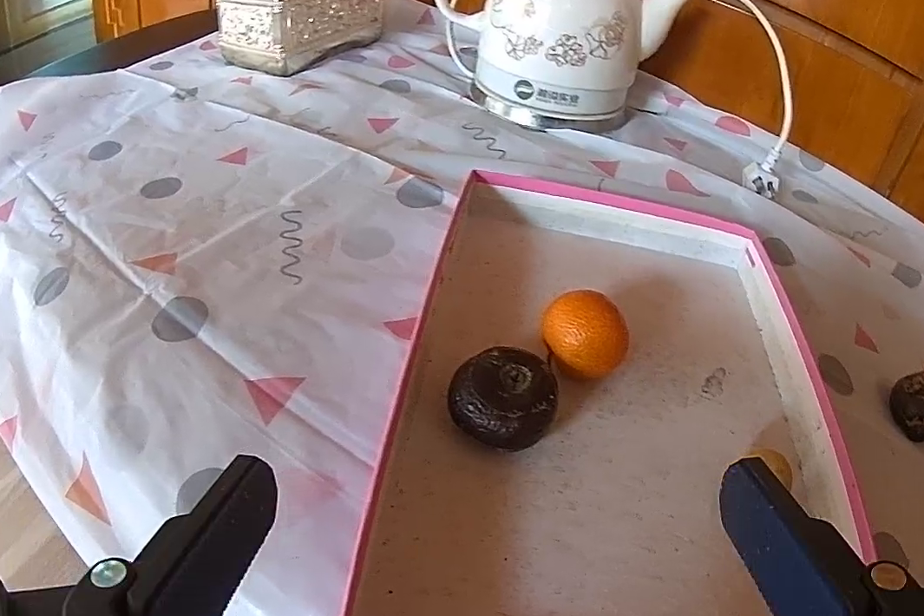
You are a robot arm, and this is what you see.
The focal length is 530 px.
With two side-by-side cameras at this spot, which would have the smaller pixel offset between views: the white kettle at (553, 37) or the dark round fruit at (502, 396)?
the white kettle
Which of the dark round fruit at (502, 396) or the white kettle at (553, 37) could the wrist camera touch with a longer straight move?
the white kettle
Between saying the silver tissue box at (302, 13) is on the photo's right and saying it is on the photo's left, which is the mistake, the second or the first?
the first
